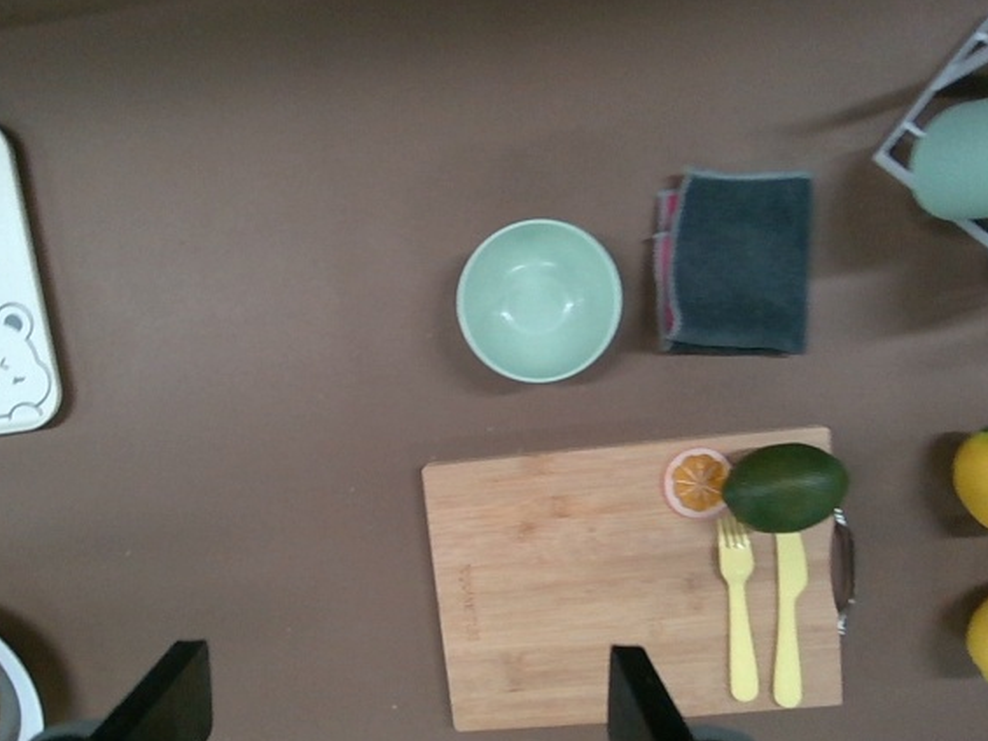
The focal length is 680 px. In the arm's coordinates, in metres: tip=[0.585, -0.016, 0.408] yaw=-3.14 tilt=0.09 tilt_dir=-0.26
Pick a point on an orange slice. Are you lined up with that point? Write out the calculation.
Orange slice: at (695, 474)
Going straight down, the gripper lands at: (487, 440)
Offset right in the picture ≈ 0.169 m
Offset up in the picture ≈ -0.025 m
Picture right, in the arm's axes = (cos(yaw), sin(yaw)) = (cos(-3.14), sin(-3.14)) = (-1.000, -0.002)
Picture up, in the arm's axes = (-sin(yaw), cos(yaw)) = (0.002, -1.000)
Move = offset right × picture right + offset up × picture up = 0.169 × (-1.000, -0.002) + (-0.025) × (0.002, -1.000) = (-0.169, 0.025) m
New position = tip + move = (0.585, -0.016) + (-0.169, 0.025) = (0.416, 0.009) m
Length of the move = √((-0.169)² + 0.025²) = 0.171 m
Lined up (within 0.02 m)? 0.171 ≥ 0.02, so no
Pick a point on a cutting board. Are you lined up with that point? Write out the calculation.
Cutting board: at (567, 560)
Going straight down, the gripper lands at: (487, 440)
Offset right in the picture ≈ 0.068 m
Offset up in the picture ≈ -0.099 m
Picture right, in the arm's axes = (cos(yaw), sin(yaw)) = (cos(-3.14), sin(-3.14)) = (-1.000, -0.002)
Picture up, in the arm's axes = (-sin(yaw), cos(yaw)) = (0.002, -1.000)
Move = offset right × picture right + offset up × picture up = 0.068 × (-1.000, -0.002) + (-0.099) × (0.002, -1.000) = (-0.068, 0.099) m
New position = tip + move = (0.585, -0.016) + (-0.068, 0.099) = (0.517, 0.083) m
Length of the move = √((-0.068)² + 0.099²) = 0.120 m
Lined up (within 0.02 m)? 0.120 ≥ 0.02, so no
